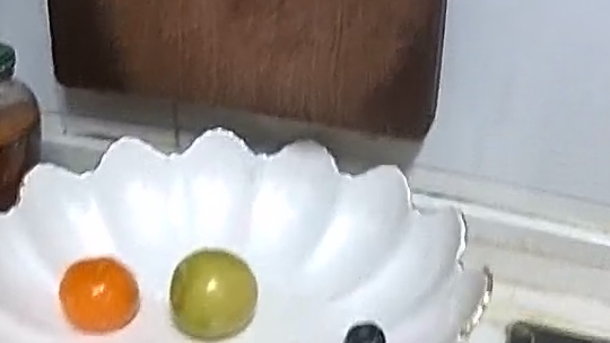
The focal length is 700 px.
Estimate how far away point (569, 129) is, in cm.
37.7
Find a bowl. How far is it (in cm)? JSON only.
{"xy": [410, 234], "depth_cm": 39.4}
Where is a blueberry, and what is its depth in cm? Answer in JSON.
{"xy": [365, 341], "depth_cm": 35.7}
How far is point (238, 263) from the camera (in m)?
0.371
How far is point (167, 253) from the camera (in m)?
0.449
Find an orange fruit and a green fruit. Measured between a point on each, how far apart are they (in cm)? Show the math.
Orange fruit: pixel (99, 292), depth ≈ 38.0 cm
Green fruit: pixel (212, 292), depth ≈ 36.3 cm
Offset in the image plane ≈ 6.2 cm
Depth offset = 38.0 - 36.3 = 1.7 cm
Total distance = √(offset in the image plane² + depth offset²) = √(6.2² + 1.7²) = 6.4 cm
